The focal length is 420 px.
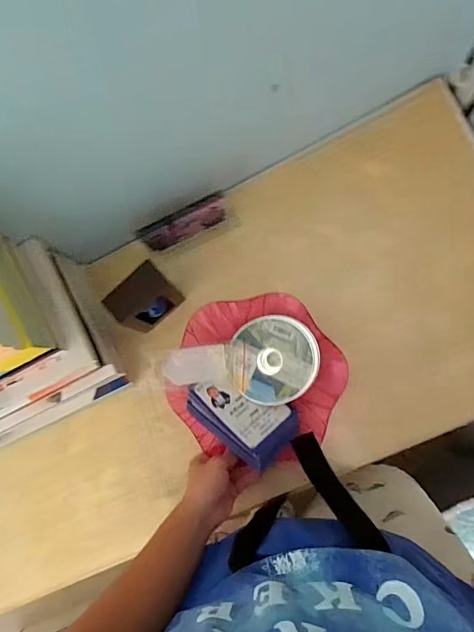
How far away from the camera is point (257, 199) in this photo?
62.0 centimetres

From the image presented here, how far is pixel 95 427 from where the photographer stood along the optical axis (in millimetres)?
618

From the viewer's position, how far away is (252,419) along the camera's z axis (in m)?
0.556

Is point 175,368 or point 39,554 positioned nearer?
point 175,368

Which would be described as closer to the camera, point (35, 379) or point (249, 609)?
point (249, 609)

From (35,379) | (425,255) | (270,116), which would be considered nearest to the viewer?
(35,379)

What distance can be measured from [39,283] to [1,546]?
466 mm

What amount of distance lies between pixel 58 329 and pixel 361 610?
414mm

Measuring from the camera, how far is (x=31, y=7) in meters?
0.622

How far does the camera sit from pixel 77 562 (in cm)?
60.4

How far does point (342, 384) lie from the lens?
578 millimetres

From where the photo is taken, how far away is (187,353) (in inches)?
22.61

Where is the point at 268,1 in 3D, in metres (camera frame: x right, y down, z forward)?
(0.047, -0.507, 0.769)

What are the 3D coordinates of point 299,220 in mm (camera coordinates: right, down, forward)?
(84, -129, 622)

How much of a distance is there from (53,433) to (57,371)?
0.153 m

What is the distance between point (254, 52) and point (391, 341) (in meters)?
0.548

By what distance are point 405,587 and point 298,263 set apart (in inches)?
16.92

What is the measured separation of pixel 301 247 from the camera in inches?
24.68

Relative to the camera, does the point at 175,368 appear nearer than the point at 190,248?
Yes

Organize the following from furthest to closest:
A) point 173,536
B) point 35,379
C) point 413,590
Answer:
point 35,379, point 173,536, point 413,590

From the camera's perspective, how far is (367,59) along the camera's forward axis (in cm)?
77.7

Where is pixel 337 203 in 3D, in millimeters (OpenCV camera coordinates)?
(135, -149, 616)

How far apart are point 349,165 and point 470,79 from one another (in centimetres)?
18.6
